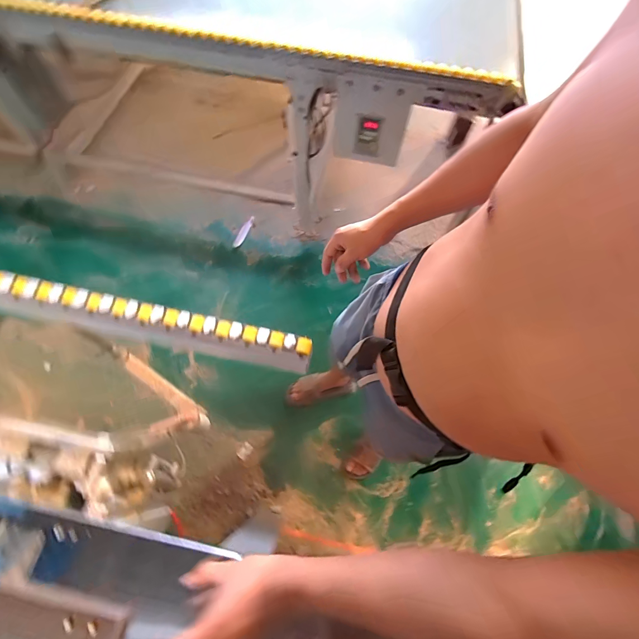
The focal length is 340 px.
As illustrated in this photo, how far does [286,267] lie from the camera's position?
1680mm

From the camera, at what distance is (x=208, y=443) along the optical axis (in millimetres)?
1411

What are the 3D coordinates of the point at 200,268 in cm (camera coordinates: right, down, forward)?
(-58.8, -25.2, 166.1)

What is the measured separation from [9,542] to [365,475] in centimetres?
108.4

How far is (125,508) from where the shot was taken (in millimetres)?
610

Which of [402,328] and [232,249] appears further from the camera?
[232,249]

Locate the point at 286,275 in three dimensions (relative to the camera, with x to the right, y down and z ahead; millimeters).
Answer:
(-163, -221, 1680)

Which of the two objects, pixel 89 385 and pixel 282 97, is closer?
pixel 89 385

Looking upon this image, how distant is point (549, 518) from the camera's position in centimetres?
124.4

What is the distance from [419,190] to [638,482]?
442 mm

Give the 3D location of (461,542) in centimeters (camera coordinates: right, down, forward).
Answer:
(52.3, 82.4, 124.5)

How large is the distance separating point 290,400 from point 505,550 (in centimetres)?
95.5

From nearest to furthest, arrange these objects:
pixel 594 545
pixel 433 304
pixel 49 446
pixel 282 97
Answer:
pixel 433 304
pixel 49 446
pixel 594 545
pixel 282 97

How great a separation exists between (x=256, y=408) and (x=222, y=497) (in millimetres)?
371

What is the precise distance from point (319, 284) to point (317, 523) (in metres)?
1.036

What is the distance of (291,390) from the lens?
1412 mm

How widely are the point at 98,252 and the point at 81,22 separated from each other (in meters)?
0.937

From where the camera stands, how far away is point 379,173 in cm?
216.0

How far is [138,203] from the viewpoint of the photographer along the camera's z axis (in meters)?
1.684

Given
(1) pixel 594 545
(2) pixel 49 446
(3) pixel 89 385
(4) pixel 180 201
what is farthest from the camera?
(4) pixel 180 201

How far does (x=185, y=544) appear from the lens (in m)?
0.478

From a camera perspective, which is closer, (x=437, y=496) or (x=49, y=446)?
(x=49, y=446)

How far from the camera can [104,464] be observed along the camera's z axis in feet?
1.847
